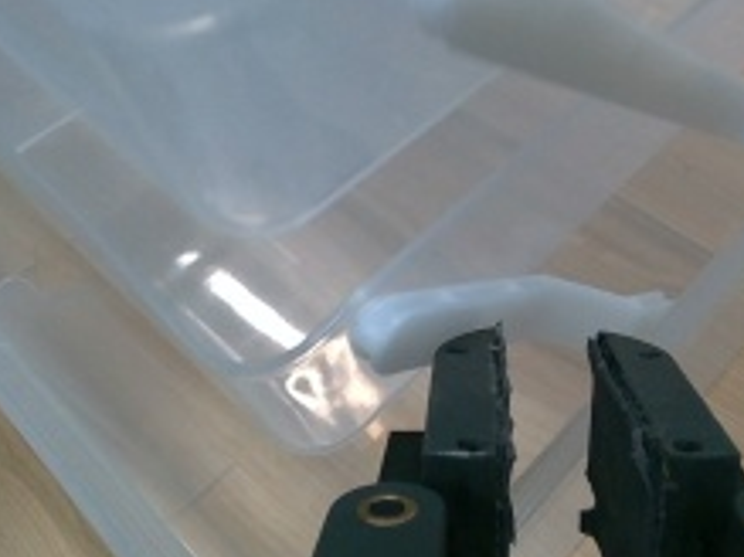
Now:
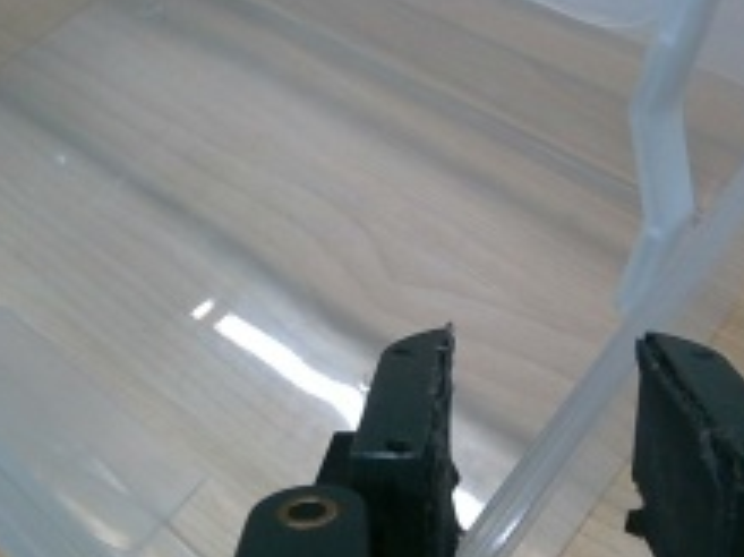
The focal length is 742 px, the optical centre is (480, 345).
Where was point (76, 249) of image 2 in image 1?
[150, 231]
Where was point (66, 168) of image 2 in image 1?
[145, 157]
